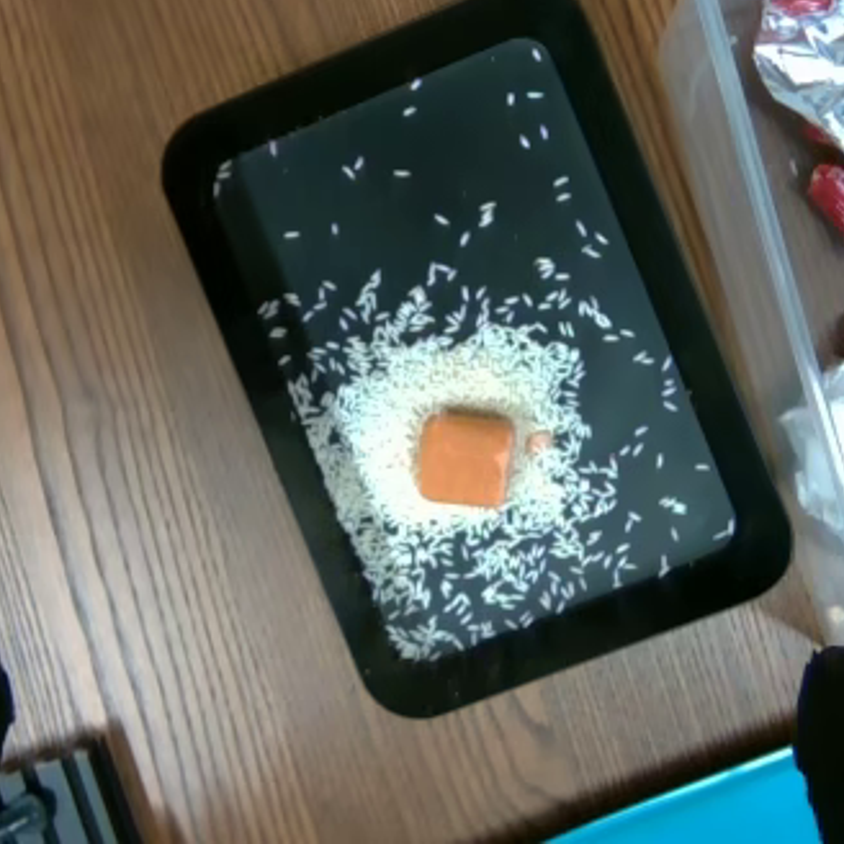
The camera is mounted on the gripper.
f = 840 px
Question: Please work out how wide the orange cube is.
A: 3.8cm
B: 2.6cm
Answer: A

Question: how far is it the black tray near (523, 9) to the orange cube near (467, 441)
A: 5.7cm
B: 3.2cm
C: 10.5cm
D: 19.1cm
Answer: D

Question: Report the depth value at the black tray.
A: 24.0cm
B: 36.6cm
Answer: B

Question: width of the black tray?
A: 20.0cm
B: 63.3cm
C: 35.6cm
D: 112.7cm
Answer: A

